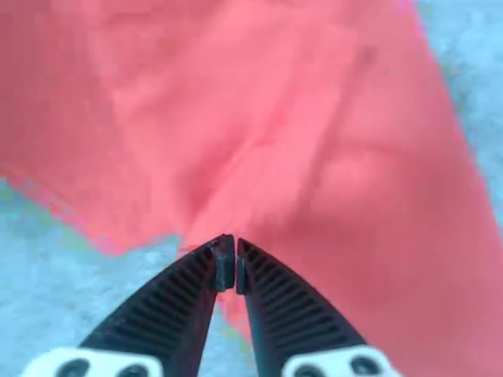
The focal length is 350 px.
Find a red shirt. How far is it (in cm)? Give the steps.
Position in the image: (314, 118)
Edge pixels: (20, 188), (483, 188)
Apparent size = 483 - 20 = 463 px
Real size: about 22.4 cm
Depth = focal length * real size / apparent size = 350 * 22.4 / 463 = 16.9 cm
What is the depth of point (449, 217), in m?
0.180
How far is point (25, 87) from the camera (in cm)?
14.9
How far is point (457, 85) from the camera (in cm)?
15.8
